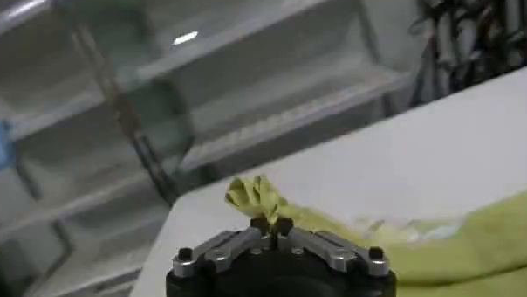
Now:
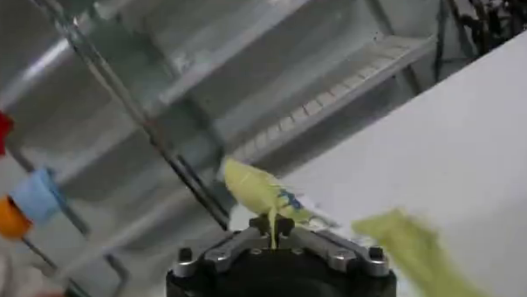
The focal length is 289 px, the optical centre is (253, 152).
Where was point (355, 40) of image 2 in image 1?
[343, 60]
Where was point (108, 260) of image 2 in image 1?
[55, 227]
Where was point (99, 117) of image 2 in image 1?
[72, 80]
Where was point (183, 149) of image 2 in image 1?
[150, 132]
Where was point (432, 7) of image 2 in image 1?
[419, 45]
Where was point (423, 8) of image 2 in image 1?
[411, 44]
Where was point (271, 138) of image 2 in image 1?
[243, 138]
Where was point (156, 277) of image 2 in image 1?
[101, 254]
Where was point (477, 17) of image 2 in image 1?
[455, 64]
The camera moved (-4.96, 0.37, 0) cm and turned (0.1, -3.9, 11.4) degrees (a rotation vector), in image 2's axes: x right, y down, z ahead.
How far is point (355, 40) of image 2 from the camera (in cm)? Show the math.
In image 1: (343, 60)
Lens distortion: small
Without the rotation = (343, 60) rotated by (-0.1, 3.9, -11.4) degrees = (344, 40)
Parallax in x = 344 - 355 = -11 px
Pixels from centre = 344 - 253 = 91 px
Depth = (focal length × move right - pixels from centre × move ahead) / parallax = (289 × (-4.96) - 91 × 0) / (-11) = (-1433.44 - 0) / (-11) = -1433.44 / (-11) = 130.3 cm
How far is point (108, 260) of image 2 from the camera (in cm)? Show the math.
In image 1: (55, 227)
Lens distortion: small
Without the rotation = (55, 227) rotated by (-0.1, 3.9, -11.4) degrees = (100, 259)
Parallax in x = 100 - 108 = -8 px, too small to triangulate
Depth ≈ 165.7 cm
